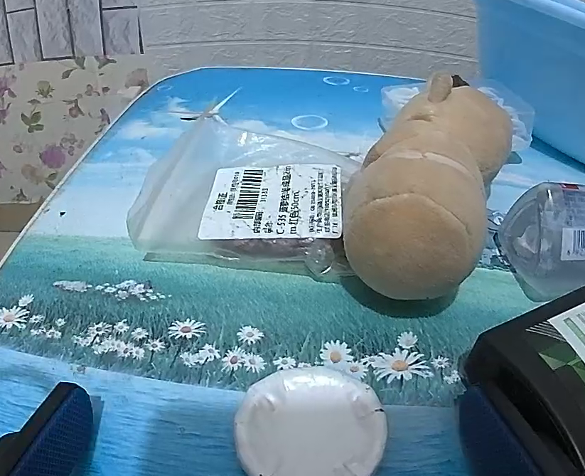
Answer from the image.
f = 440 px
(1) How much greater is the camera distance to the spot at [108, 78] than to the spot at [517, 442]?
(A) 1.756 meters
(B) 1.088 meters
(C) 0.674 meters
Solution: (C)
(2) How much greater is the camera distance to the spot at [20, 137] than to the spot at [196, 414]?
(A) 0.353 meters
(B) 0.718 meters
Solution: (B)
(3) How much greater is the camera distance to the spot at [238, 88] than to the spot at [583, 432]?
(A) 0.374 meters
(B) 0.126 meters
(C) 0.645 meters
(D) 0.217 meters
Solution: (D)
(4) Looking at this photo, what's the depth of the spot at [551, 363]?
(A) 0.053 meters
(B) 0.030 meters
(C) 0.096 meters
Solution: (C)
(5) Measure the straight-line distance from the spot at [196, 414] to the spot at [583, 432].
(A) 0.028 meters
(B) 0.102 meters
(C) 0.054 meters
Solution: (B)
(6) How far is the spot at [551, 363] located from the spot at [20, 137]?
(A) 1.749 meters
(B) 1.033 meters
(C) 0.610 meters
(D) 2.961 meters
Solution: (B)
